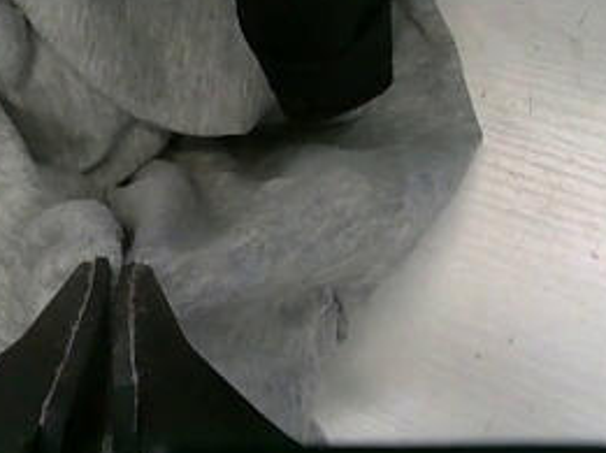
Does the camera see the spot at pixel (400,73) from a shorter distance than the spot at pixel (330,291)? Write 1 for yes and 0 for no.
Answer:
0
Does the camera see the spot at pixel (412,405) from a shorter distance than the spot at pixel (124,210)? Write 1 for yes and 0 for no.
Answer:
0
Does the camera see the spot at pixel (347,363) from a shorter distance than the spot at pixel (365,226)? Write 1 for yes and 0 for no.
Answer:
0
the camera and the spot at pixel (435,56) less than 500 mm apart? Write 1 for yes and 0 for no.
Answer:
1
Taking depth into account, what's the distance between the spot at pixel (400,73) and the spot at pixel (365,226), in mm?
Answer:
67 mm
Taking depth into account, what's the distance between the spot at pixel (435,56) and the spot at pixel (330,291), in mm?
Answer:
87 mm
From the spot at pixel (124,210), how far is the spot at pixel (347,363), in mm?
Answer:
102 mm
